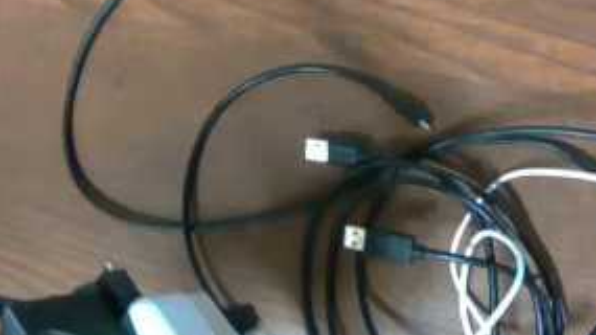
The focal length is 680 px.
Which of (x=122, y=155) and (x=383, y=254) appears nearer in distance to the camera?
(x=383, y=254)

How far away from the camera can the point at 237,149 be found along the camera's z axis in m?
0.410

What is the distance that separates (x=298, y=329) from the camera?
392mm

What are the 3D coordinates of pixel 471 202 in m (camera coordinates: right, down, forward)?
(0.097, 0.019, 0.370)

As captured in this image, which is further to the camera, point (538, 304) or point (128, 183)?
point (128, 183)

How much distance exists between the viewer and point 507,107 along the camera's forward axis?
371 mm

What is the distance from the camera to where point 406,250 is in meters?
0.371

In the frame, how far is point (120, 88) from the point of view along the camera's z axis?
43.3cm

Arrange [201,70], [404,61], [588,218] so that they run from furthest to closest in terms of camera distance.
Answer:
[201,70]
[404,61]
[588,218]

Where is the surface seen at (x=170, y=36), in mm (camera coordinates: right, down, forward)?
(-77, -81, 427)

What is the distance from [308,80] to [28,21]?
19.2 centimetres

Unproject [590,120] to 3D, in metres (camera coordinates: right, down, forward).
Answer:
(0.160, -0.026, 0.358)

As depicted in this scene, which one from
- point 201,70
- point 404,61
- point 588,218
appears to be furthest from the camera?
point 201,70

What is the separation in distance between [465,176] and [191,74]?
0.176m

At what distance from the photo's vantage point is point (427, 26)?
0.386 m

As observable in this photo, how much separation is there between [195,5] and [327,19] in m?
0.084

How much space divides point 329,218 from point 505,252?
0.101 m

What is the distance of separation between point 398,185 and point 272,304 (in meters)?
0.100

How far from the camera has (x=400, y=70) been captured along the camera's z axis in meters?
0.388

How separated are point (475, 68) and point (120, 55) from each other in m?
0.219

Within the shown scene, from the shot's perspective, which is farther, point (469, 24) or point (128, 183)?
point (128, 183)

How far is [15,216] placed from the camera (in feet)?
1.458

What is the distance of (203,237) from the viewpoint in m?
0.411
